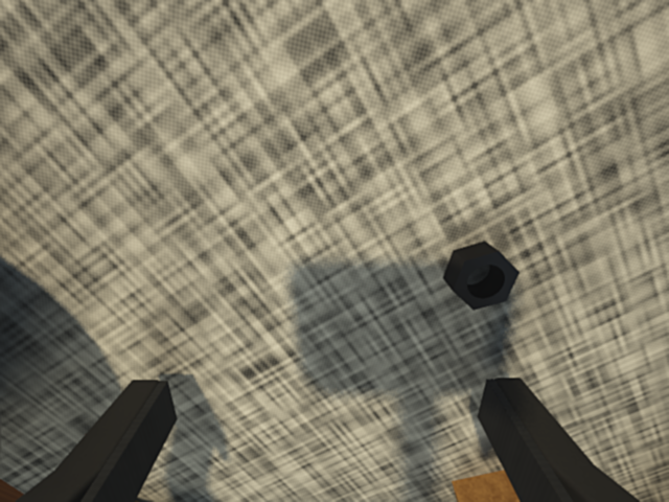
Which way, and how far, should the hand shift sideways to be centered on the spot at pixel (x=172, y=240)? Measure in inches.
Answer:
1.7 inches to the left
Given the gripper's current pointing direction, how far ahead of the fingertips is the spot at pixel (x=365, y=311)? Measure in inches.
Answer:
About 0.4 inches
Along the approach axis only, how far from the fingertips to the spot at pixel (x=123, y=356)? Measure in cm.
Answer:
About 1.0 centimetres
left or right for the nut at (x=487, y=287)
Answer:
Right
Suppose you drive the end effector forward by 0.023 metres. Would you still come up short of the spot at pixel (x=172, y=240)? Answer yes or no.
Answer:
No
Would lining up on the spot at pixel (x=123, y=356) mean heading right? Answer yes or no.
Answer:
No
